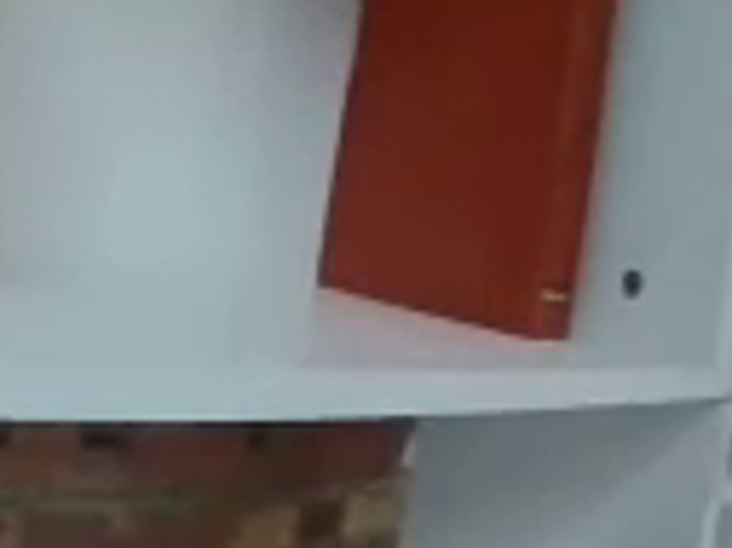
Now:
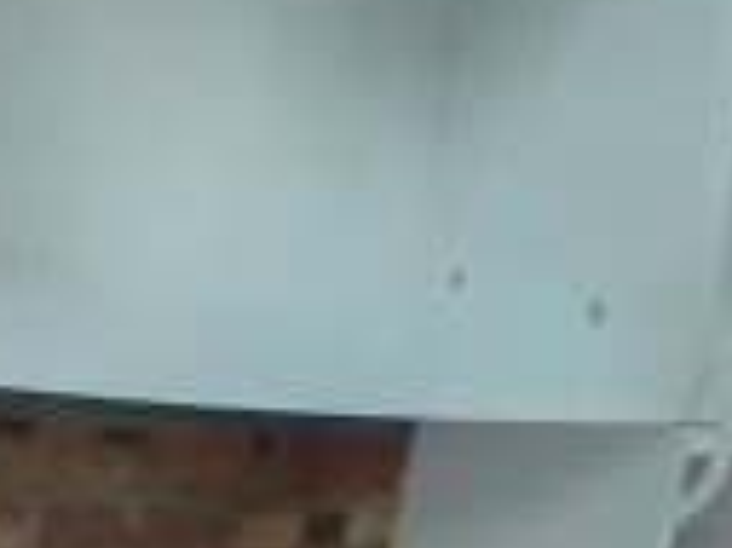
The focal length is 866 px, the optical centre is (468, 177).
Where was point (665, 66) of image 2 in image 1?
[696, 19]
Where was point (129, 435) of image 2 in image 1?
[112, 436]
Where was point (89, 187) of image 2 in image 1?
[65, 164]
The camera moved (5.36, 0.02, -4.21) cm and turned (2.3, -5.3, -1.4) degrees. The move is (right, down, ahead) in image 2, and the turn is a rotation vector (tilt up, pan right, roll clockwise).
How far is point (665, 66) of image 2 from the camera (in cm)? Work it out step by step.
In image 1: (696, 19)
Lens distortion: small
Corrected for the turn = (696, 19) rotated by (-2.3, 5.3, 1.4) degrees = (786, 57)
Parallax in x = 786 - 665 = 121 px
Pixels from centre = 786 - 468 = 318 px
Depth = (focal length * move right - pixels from centre * move ahead) / parallax = (866 * 5.36 - 318 * (-4.21)) / 121 = (4641.76 - (-1338.78)) / 121 = 5980.54 / 121 = 49.4 cm
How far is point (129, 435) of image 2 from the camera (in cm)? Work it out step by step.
In image 1: (112, 436)
Lens distortion: too large to triangulate
Estimated depth ~ 55.6 cm
